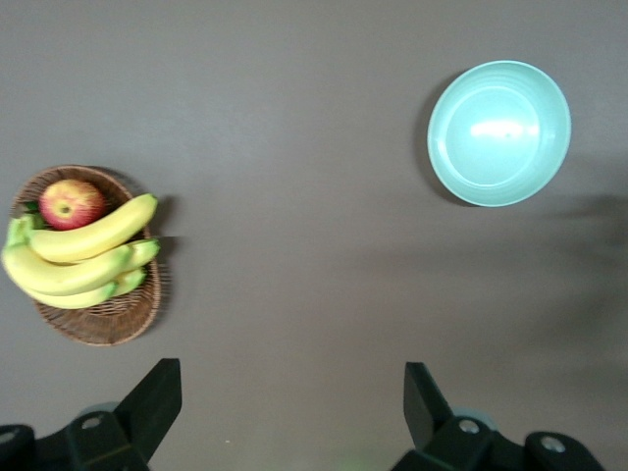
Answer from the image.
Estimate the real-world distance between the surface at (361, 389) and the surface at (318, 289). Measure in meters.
0.190m
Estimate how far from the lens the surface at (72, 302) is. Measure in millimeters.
513mm
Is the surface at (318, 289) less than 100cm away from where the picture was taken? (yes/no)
yes
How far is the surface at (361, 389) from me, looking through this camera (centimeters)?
63.7cm
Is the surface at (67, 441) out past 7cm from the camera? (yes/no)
yes
